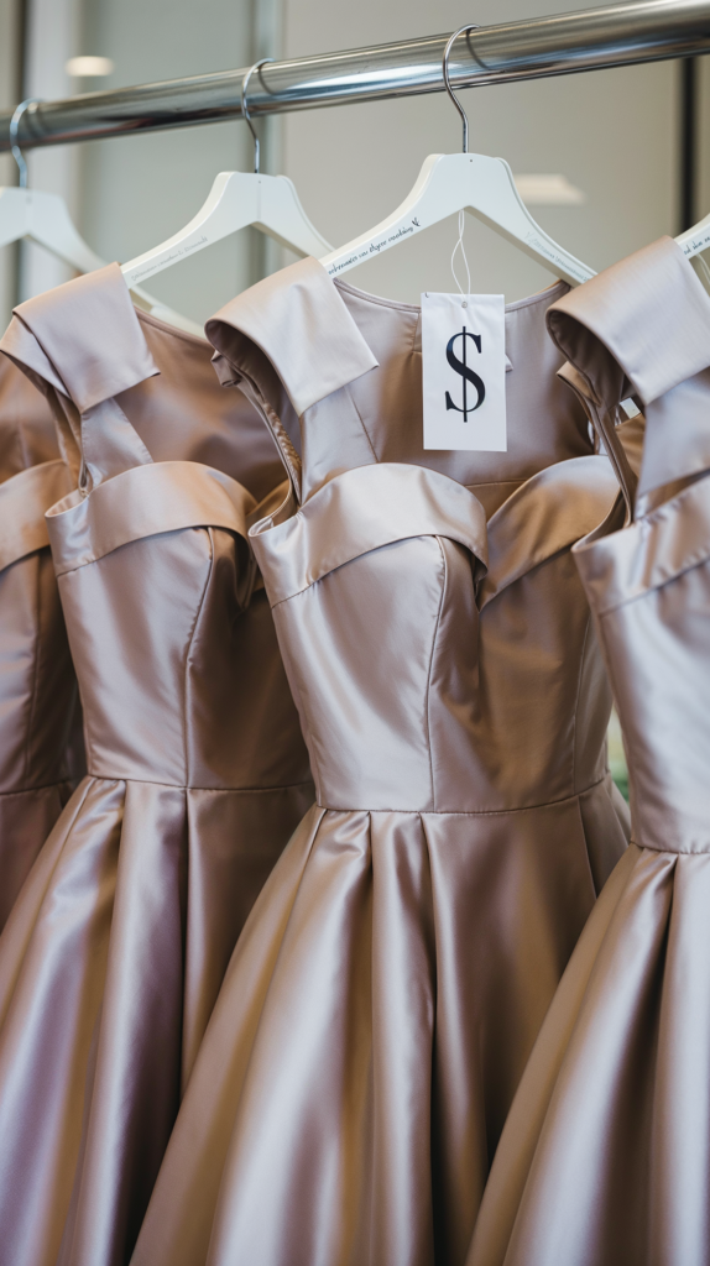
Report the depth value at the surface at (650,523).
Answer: Approximately 32.7 inches.
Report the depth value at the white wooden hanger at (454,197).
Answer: Approximately 41.4 inches.
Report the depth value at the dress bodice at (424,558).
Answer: Approximately 37.2 inches.
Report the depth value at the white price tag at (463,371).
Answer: Approximately 40.3 inches.
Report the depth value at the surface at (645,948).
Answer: Approximately 32.6 inches.
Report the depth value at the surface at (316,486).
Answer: Approximately 38.5 inches.
